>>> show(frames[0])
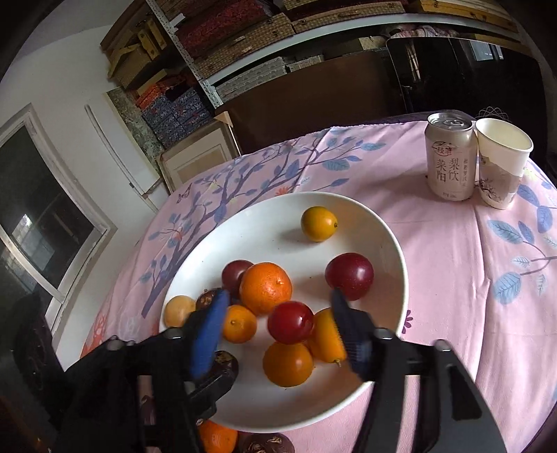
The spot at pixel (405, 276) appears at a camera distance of 134mm.
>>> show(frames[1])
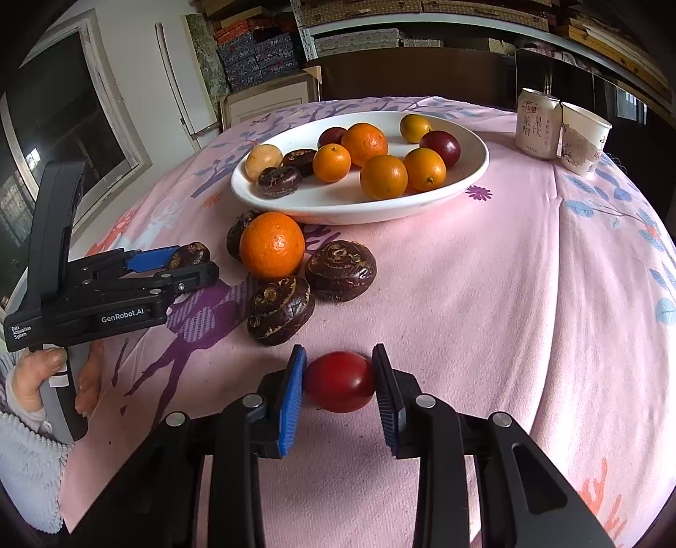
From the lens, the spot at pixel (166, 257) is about 203mm away.
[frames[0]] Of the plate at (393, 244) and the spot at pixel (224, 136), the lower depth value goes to the plate at (393, 244).
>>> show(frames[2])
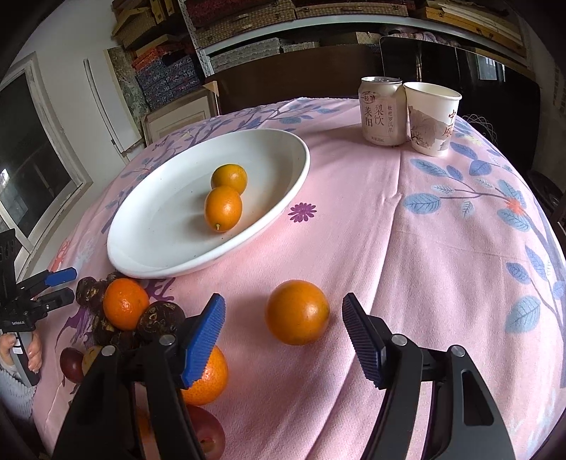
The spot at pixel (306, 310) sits 105mm from the camera.
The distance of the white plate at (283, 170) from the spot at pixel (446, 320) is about 210mm.
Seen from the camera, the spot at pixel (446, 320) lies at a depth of 101mm.
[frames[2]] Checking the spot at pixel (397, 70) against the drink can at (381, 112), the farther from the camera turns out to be the spot at pixel (397, 70).
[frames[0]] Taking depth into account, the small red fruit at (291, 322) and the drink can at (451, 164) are 213mm apart.
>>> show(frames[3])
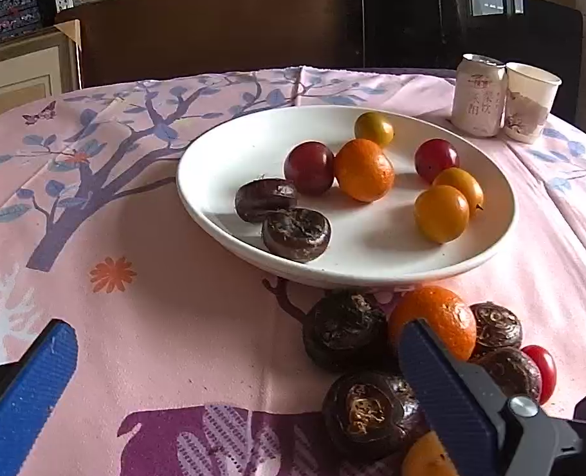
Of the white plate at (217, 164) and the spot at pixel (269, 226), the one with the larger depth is the white plate at (217, 164).
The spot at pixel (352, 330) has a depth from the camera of 181mm.
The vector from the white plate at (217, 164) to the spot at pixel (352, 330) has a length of 190mm.
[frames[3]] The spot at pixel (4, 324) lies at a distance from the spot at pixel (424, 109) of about 515mm.
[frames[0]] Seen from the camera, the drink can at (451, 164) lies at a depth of 157mm.
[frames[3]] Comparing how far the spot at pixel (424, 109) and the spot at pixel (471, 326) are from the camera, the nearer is the spot at pixel (471, 326).
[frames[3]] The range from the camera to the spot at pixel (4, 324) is 191mm.
